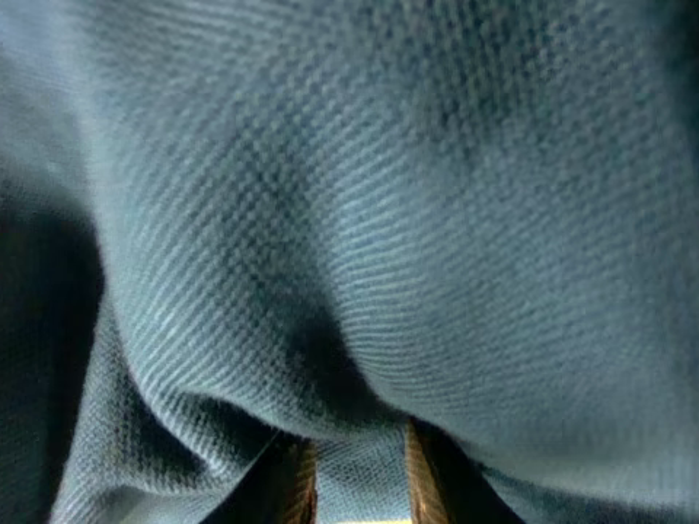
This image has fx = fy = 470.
Tell me if the point at 160,491 is nearer to the camera than 230 millimeters. Yes or no?
=> yes
Tell me if the point at 325,390 is nearer to the camera than 200 millimeters. Yes or no?
=> yes
Tell me if the point at 236,454 is nearer to the camera than 140 millimeters. Yes or no?
=> yes
